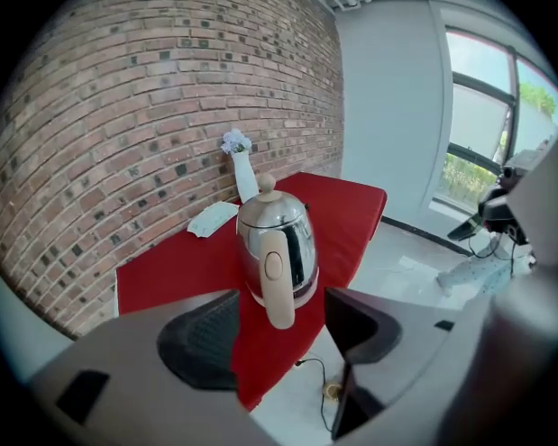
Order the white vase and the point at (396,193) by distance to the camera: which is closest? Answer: The nearer one is the white vase.
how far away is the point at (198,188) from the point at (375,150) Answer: Around 1.738 metres.
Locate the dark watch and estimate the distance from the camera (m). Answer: I can't answer that: there isn't a dark watch in the photo.
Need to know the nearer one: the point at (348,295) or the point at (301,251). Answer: The point at (348,295) is closer to the camera.
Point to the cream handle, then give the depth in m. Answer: (277,286), 0.130 metres
